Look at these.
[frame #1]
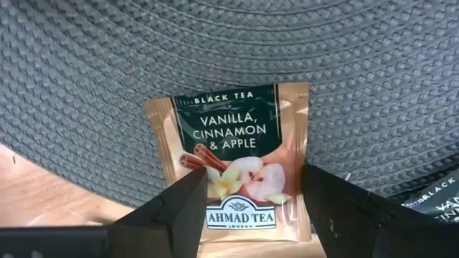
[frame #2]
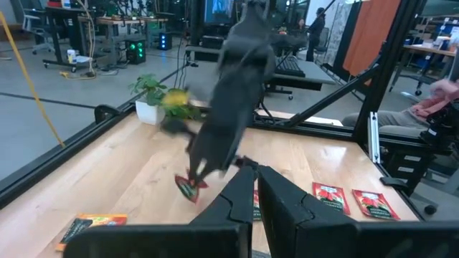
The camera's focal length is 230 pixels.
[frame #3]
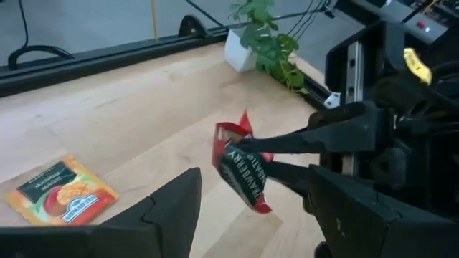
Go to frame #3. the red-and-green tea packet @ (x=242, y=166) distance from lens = 124 mm
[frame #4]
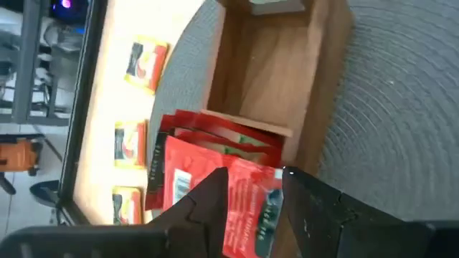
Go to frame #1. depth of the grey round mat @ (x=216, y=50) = 86 mm
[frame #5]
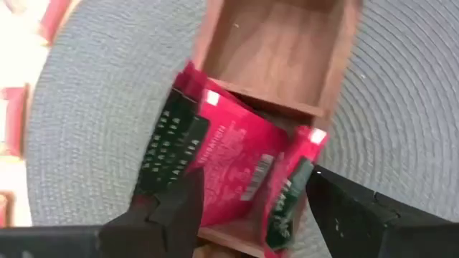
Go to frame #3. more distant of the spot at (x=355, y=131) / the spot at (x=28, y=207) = the spot at (x=28, y=207)
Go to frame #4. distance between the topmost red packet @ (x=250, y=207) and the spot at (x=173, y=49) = 213 mm
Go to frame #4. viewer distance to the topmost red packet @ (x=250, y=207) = 126 mm
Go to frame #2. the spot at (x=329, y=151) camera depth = 657 mm
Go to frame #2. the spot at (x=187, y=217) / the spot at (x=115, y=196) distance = 141 mm
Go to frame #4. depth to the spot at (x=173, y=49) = 269 mm
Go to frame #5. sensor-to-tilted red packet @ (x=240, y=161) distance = 115 mm
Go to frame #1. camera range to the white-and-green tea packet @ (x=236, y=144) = 98 mm
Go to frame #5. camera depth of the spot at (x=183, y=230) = 76 mm
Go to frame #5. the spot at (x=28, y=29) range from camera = 186 mm
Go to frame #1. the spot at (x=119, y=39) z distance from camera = 87 mm
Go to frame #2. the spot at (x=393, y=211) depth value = 459 mm
